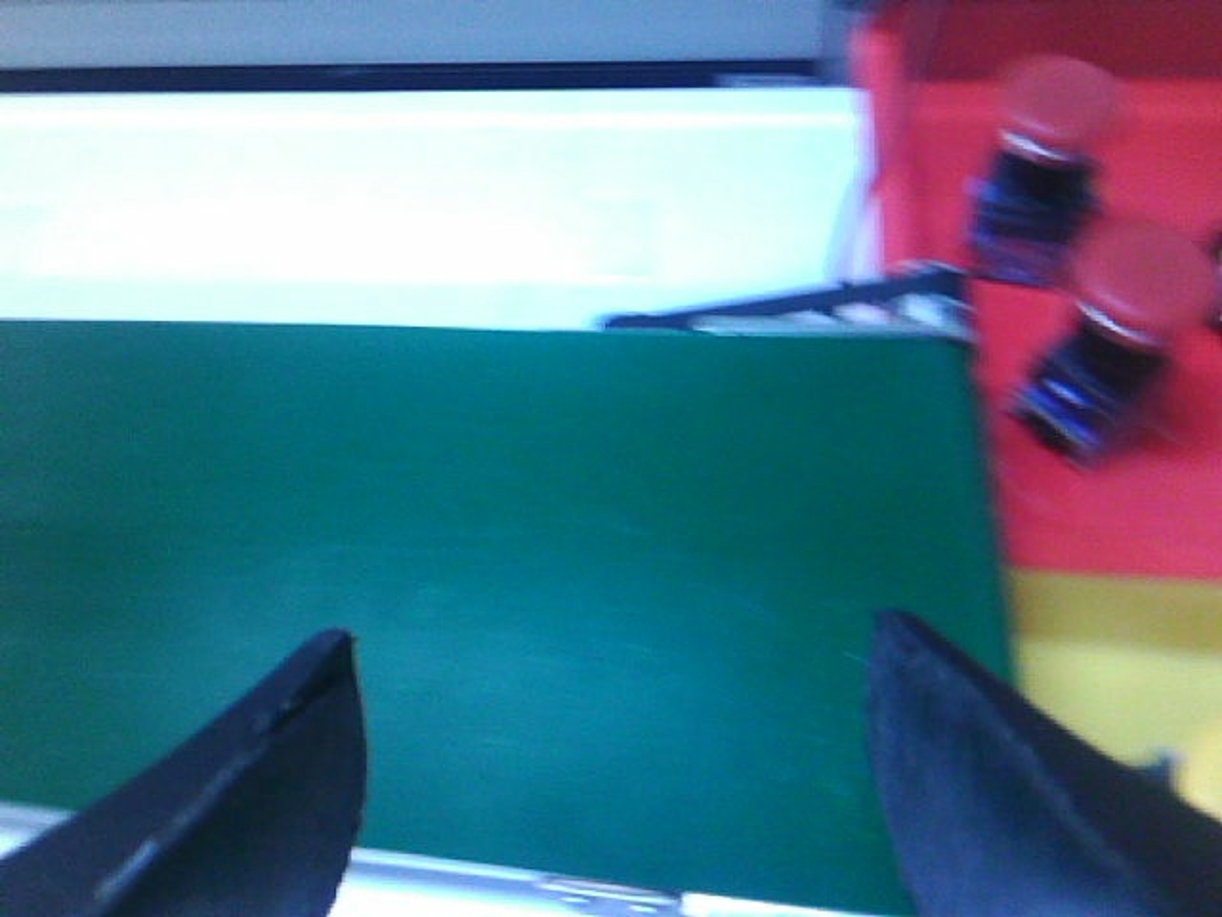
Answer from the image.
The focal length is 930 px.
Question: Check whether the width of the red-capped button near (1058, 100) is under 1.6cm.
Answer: no

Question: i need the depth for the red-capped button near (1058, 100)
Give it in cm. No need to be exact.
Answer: 30cm

